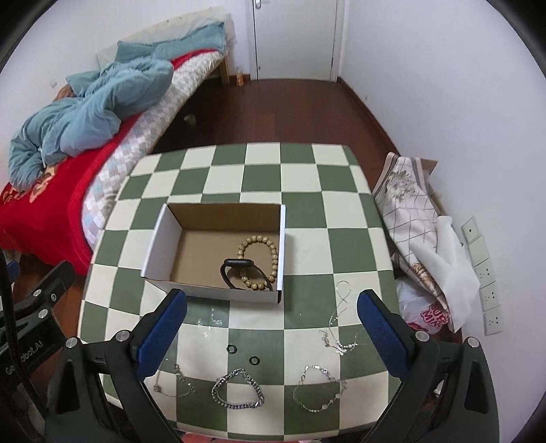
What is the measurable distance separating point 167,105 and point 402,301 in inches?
46.30

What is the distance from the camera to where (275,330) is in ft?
0.873

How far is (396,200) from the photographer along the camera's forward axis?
0.645 metres

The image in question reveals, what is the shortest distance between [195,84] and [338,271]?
3.891ft

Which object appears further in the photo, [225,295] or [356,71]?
[356,71]

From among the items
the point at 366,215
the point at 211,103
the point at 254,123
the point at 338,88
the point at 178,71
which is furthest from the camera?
the point at 338,88

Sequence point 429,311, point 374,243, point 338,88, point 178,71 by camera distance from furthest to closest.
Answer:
point 338,88
point 178,71
point 429,311
point 374,243

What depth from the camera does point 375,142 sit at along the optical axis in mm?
1233

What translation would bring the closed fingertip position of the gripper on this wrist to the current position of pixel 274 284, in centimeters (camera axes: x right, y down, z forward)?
(0.3, 4.0, 16.9)

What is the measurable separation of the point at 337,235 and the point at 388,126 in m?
1.228

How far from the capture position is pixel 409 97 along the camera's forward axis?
79.9 cm

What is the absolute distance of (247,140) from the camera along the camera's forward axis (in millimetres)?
1207

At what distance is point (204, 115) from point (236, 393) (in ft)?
5.689

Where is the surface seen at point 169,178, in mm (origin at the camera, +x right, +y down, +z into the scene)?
(-230, -121, 424)

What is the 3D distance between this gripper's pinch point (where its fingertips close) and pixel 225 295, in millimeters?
147

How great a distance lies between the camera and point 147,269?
0.242 metres

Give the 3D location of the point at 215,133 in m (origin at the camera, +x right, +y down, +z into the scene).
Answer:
(-0.374, -0.662, 1.272)

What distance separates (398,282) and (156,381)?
2.594 feet

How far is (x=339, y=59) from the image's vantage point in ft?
5.170

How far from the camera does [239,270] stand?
309 mm

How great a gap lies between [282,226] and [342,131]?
1.312 meters

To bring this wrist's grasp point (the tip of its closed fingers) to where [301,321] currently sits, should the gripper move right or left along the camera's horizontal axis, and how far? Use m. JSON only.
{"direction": "right", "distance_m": 0.040}

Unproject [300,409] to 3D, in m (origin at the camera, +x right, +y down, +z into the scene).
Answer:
(0.038, 0.238, 0.204)

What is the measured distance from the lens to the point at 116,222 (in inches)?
14.40

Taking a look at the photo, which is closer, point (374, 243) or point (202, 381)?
point (202, 381)

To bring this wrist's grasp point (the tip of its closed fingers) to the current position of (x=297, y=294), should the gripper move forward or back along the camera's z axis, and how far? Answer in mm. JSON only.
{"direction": "forward", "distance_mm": 163}

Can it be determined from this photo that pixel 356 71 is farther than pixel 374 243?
Yes
